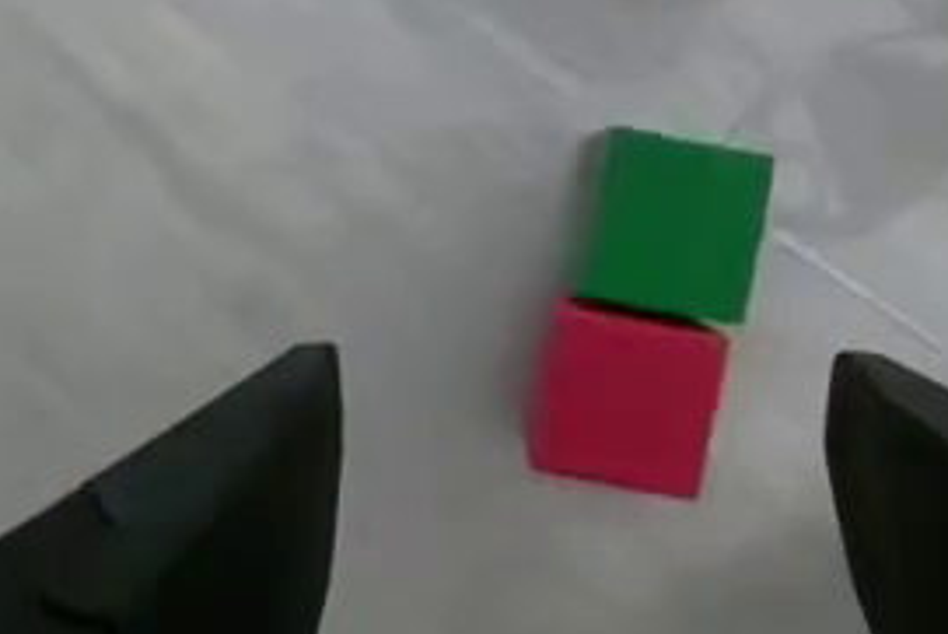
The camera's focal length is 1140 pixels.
Estimate the width of the red cube located at column 627, row 369: is it below 6.9 cm?
yes

Image-space vertical direction needed to move the red cube located at column 627, row 369 onto the green cube located at column 676, row 229: up or down?
up

Is the green cube located at column 676, row 229 more than 6.1 cm wide?
no

